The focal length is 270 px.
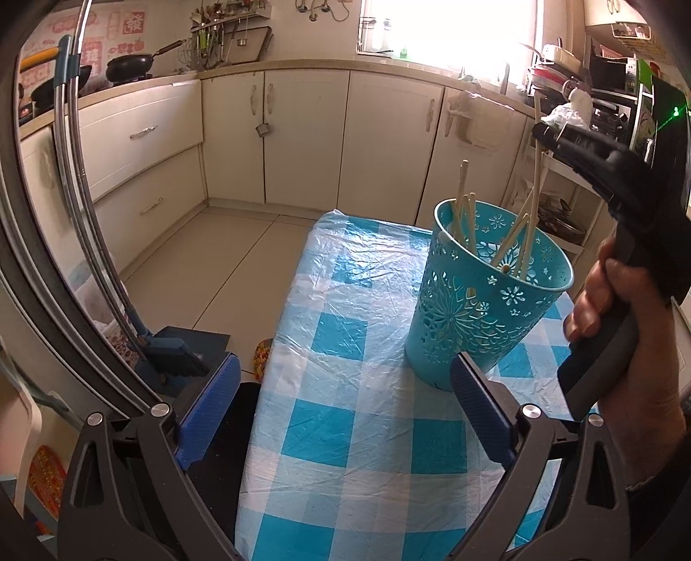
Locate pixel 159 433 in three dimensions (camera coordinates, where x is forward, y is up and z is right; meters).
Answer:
(0.054, -0.045, -0.054)

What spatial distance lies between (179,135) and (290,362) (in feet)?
3.84

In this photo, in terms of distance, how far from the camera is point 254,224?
4.074 ft

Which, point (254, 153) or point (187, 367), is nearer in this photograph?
point (187, 367)

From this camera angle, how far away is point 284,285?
0.95 meters

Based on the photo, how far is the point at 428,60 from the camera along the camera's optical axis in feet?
3.49

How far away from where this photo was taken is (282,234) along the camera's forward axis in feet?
3.91

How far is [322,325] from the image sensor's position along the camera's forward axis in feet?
0.96

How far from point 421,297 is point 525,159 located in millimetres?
1013

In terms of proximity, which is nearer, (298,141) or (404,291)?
(404,291)

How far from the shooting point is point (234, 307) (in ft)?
2.80

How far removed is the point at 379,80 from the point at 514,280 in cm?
101.4

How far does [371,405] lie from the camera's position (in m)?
0.23

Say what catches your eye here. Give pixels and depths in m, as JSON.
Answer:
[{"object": "basket", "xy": [484, 311], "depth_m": 0.163}, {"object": "plastic-covered bench", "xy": [346, 389], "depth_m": 0.239}]

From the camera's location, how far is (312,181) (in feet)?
3.77

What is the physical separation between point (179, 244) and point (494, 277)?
4.219ft

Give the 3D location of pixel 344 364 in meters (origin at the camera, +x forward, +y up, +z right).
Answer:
(0.260, -0.084, 0.001)

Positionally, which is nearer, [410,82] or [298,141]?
[410,82]
